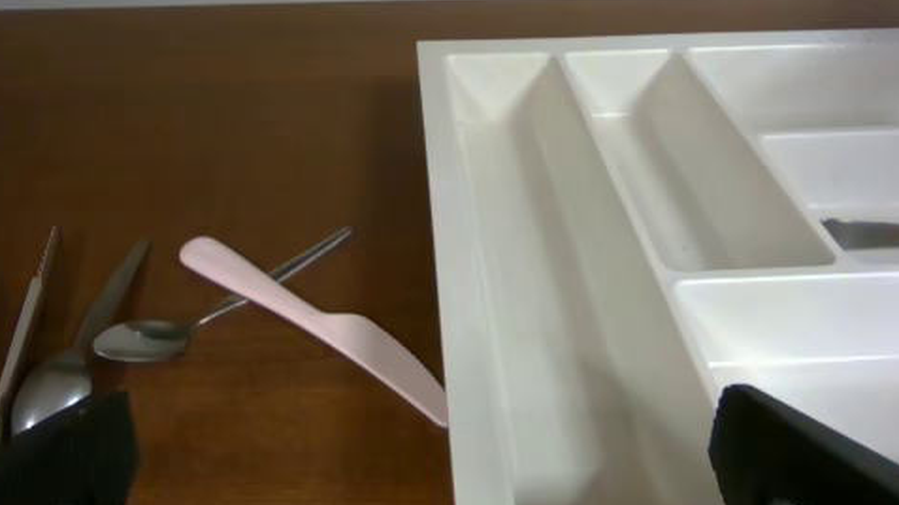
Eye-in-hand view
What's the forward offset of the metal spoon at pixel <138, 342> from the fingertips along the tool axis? Around 151 millimetres
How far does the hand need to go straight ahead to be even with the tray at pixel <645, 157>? Around 303 millimetres
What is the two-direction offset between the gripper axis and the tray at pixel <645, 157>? 142 millimetres to the right / 76 millimetres down
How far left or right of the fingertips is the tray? 142 millimetres to the right
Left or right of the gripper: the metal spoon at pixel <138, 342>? Left
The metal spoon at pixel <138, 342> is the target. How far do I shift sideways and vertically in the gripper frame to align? 132 millimetres to the left / 107 millimetres down
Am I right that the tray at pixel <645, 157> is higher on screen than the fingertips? Yes
